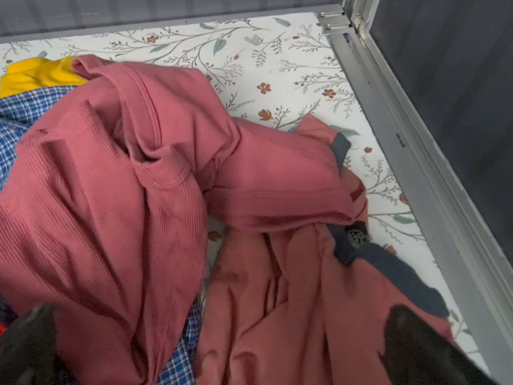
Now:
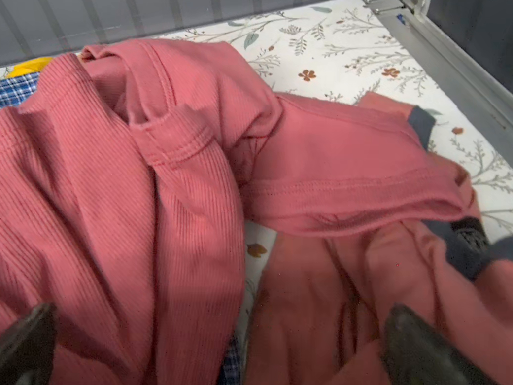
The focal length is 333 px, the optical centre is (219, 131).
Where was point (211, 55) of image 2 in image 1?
[188, 86]
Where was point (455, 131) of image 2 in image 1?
[366, 150]
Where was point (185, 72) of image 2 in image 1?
[168, 108]
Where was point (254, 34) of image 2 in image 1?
[222, 40]
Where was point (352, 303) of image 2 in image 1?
[276, 275]
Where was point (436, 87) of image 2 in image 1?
[360, 111]
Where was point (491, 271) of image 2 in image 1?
[354, 264]
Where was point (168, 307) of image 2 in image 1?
[152, 281]
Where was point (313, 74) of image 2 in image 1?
[269, 87]
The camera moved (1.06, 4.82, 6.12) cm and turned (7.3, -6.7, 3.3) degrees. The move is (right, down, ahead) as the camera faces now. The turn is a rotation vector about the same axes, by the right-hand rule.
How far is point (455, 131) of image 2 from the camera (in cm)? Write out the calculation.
Same point in image 1: (366, 150)
Lens distortion: small
With the camera's turn undone = (366, 150) rotated by (-7.3, 6.7, -3.3) degrees = (420, 185)
Disparity in y = 185 − 131 = 54 px
Pixels from centre = 185 − 131 = 54 px
Depth = (focal length × move down − pixels from centre × move ahead) ÷ disparity = (333 × 4.82 − 54 × 6.12) ÷ 54 = (1605.06 − 330.48) ÷ 54 = 1274.58 ÷ 54 = 23.6 cm
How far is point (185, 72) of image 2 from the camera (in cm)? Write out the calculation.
Same point in image 1: (168, 108)
Lens distortion: small
With the camera's turn undone = (168, 108) rotated by (-7.3, 6.7, -3.3) degrees = (207, 152)
Disparity in y = 152 − 72 = 80 px
Pixels from centre = 152 − 131 = 21 px
Depth = (focal length × move down − pixels from centre × move ahead) ÷ disparity = (333 × 4.82 − 21 × 6.12) ÷ 80 = (1605.06 − 128.52) ÷ 80 = 1476.54 ÷ 80 = 18.5 cm
